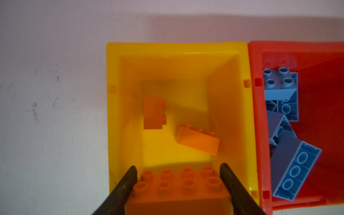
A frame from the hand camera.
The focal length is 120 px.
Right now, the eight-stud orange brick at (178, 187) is 0.7 in from the gripper tips.
